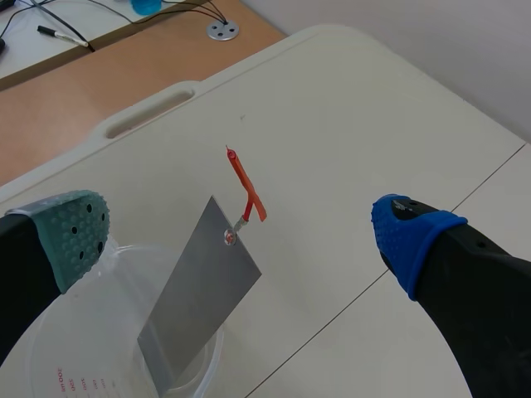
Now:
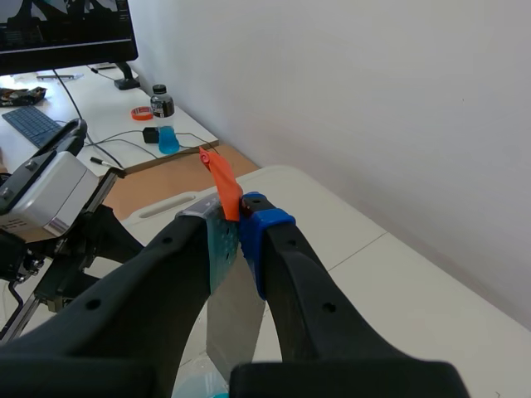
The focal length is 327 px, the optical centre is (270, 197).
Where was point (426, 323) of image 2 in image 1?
out of view
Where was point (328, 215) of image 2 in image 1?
[422, 115]
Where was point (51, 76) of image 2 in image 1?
out of view
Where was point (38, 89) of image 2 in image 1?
out of view
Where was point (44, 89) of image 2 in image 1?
out of view
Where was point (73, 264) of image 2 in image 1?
out of view
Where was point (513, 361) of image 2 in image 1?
out of view
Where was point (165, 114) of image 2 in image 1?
out of view
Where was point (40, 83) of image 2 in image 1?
out of view
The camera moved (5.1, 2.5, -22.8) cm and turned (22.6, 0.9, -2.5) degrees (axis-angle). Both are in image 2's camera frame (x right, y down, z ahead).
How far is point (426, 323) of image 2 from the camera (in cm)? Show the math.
Match in image 1: out of view, so can't triangulate
Estimated depth ≈ 41.5 cm
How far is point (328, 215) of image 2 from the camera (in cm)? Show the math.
Match in image 1: (422, 115)
Lens distortion: small
With the camera's turn undone = (422, 115) rotated by (-22.6, -0.9, 2.5) degrees = (414, 253)
Parallax in x = 414 − 328 = 86 px
Pixels from centre = 414 − 270 = 144 px
Depth = (focal length × move right − pixels from centre × move ahead) ÷ parallax = (327 × 5.1 − 144 × (-22.8)) ÷ 86 = (1667.7 − (-3283.2)) ÷ 86 = 4950.9 ÷ 86 = 57.6 cm
